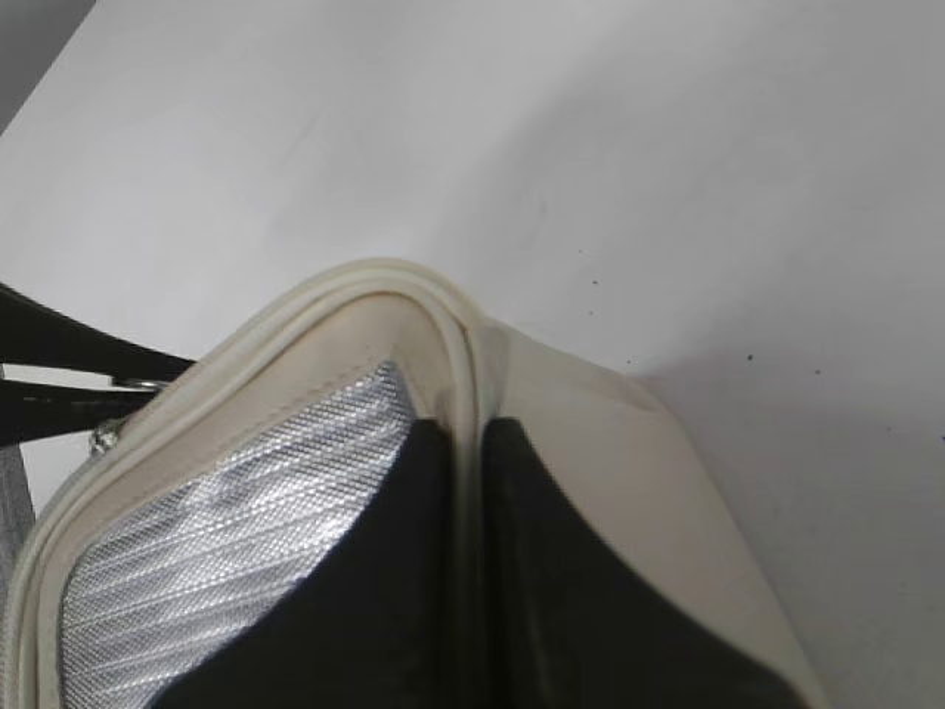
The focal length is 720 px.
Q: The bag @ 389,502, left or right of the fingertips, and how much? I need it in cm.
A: 1.0cm left
